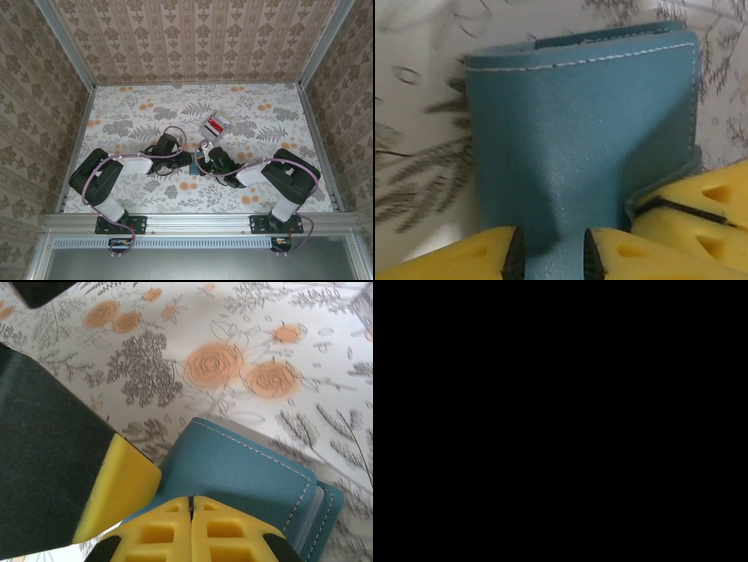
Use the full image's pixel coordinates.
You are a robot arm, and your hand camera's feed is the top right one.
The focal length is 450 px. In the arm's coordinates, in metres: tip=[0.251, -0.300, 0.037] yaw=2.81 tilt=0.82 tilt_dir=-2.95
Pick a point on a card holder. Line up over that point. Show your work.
Card holder: pixel (576, 117)
Where the gripper would land: (537, 239)
Gap right in the image ≈ 0.009 m
Gap up in the image ≈ 0.026 m
Image right, in the arm's axes = (cos(yaw), sin(yaw)) = (cos(2.81), sin(2.81)) = (-0.946, 0.326)
Image up, in the arm's axes = (-sin(yaw), cos(yaw)) = (-0.326, -0.946)
Move = gap right × image right + gap up × image up = 0.009 × (-0.946, 0.326) + 0.026 × (-0.326, -0.946) = (-0.017, -0.022) m
Goal = tip + move = (0.251, -0.300) + (-0.017, -0.022) = (0.234, -0.322) m
Distance to move = √((-0.017)² + (-0.022)²) = 0.028 m
Lined up to begin with (within 0.02 m)? 0.028 ≥ 0.02, so no
